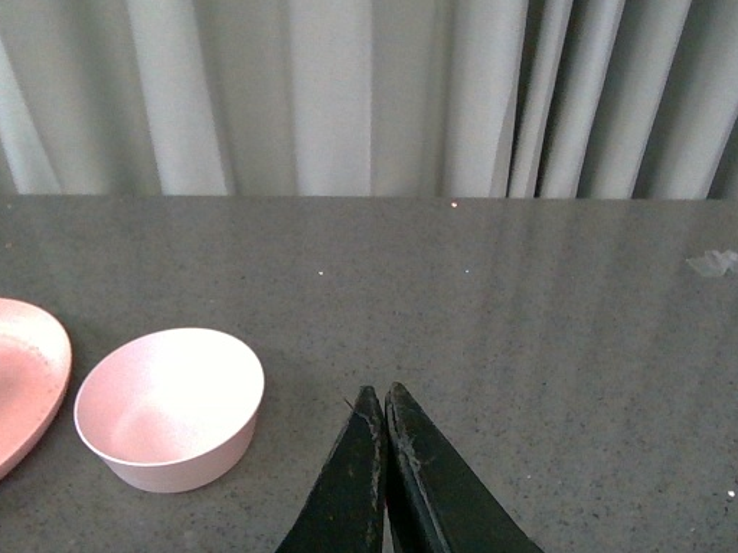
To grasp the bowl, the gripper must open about 11.9 cm.
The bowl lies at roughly 41.2 cm from the camera.
